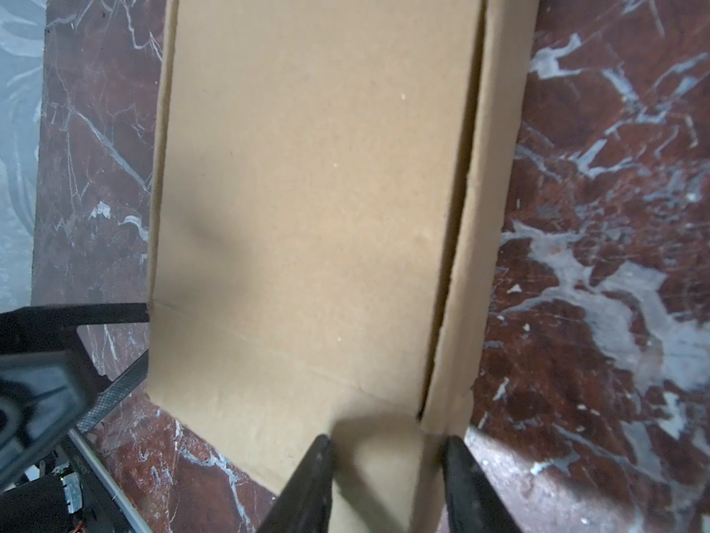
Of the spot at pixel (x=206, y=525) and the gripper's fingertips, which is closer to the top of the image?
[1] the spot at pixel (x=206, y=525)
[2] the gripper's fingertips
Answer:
[2] the gripper's fingertips
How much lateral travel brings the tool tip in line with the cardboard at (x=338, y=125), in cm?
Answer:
Left 1.2 centimeters
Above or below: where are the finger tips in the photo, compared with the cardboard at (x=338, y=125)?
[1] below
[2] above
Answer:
[1] below
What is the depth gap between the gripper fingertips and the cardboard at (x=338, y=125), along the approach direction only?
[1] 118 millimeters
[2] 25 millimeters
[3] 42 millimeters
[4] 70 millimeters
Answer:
[3] 42 millimeters
